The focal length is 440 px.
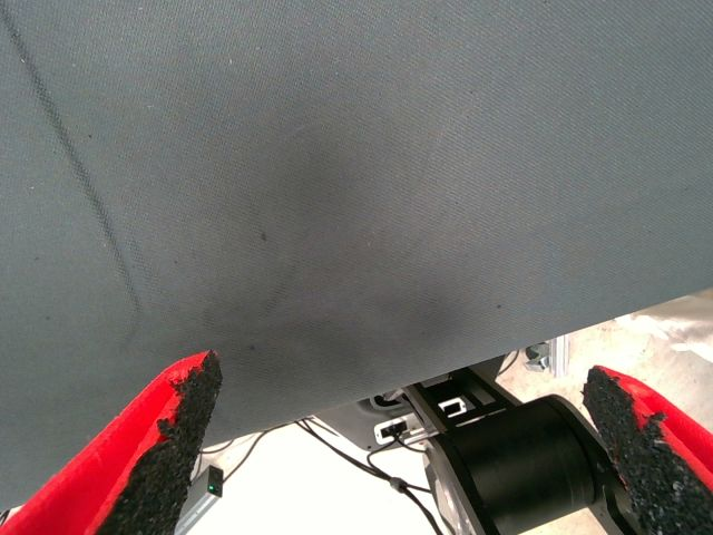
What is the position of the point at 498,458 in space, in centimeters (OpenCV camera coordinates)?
(13.9, 19.4, 44.7)

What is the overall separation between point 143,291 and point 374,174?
3.55 inches

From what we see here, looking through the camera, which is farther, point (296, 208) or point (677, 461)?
point (296, 208)

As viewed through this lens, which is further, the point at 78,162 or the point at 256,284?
the point at 256,284

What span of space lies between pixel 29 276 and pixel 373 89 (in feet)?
0.418

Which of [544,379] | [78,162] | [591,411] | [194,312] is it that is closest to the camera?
[591,411]

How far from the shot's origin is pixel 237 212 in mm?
147

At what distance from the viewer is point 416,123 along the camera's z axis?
5.91 inches

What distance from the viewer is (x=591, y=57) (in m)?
0.156

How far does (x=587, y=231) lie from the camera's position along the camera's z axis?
185 mm

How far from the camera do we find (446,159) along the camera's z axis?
158 millimetres

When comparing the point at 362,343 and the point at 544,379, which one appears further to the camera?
the point at 544,379

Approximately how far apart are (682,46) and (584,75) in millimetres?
43

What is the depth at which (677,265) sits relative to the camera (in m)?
0.205

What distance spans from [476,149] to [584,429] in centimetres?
41.6

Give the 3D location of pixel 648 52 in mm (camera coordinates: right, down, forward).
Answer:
(107, -83, 161)

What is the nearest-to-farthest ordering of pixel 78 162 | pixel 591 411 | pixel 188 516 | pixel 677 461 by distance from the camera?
pixel 677 461 < pixel 591 411 < pixel 78 162 < pixel 188 516

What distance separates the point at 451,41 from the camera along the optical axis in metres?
0.143

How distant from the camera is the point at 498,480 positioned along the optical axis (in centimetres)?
43.4

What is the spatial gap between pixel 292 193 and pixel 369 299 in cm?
5.1

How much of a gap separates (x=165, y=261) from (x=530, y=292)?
148 mm

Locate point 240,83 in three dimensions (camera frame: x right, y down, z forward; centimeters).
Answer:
(-3.8, -5.8, 13.2)

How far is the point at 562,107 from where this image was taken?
161mm
